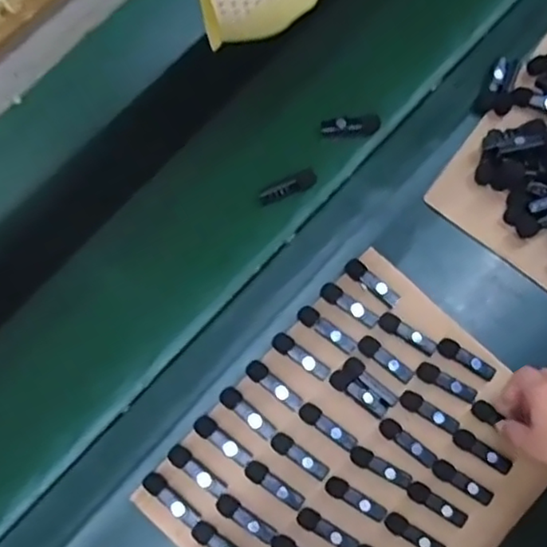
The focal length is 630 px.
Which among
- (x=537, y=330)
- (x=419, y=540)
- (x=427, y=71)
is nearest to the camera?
(x=419, y=540)

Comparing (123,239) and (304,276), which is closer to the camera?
(304,276)

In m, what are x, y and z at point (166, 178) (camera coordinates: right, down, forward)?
(-0.130, -0.114, 0.816)

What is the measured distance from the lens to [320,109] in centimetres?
80.8

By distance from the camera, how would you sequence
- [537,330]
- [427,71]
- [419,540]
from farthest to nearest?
[427,71]
[537,330]
[419,540]

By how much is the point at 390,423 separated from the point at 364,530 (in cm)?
10.7

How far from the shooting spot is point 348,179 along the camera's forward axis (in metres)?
0.705

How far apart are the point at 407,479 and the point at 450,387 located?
0.333ft

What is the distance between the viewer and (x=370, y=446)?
23.76 inches

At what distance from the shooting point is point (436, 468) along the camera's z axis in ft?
1.949

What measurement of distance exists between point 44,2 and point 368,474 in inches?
19.18

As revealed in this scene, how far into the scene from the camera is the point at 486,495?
58.5 cm

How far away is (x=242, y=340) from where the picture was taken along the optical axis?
2.090 feet

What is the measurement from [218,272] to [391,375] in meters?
0.222

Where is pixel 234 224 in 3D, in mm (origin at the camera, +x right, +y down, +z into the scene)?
(-48, -61, 840)

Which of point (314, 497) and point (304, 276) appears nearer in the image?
point (314, 497)

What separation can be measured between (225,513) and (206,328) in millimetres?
187

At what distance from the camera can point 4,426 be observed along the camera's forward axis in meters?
0.690

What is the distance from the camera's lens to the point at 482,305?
0.654 meters

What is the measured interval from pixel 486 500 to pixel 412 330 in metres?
0.185

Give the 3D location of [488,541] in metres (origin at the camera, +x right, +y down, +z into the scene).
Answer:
(0.211, 0.263, 0.575)

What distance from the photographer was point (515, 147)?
645mm

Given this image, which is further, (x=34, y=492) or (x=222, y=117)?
(x=222, y=117)
